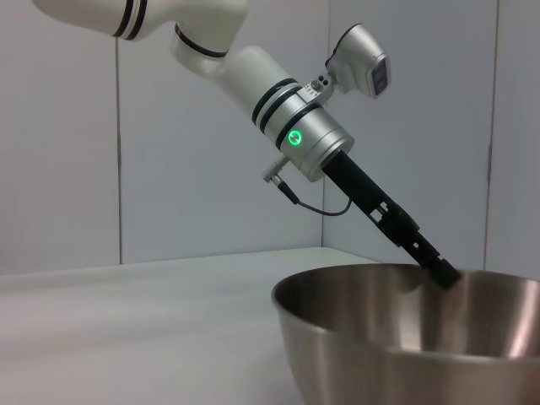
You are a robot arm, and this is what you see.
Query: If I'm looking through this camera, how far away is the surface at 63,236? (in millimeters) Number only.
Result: 798
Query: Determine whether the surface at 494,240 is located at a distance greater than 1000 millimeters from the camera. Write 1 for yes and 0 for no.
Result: 0
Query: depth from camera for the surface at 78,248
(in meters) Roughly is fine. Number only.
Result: 0.81
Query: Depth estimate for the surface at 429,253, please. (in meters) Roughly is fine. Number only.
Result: 0.43
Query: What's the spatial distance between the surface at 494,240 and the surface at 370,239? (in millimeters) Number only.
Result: 257
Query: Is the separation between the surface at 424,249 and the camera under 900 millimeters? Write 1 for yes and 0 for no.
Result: 1
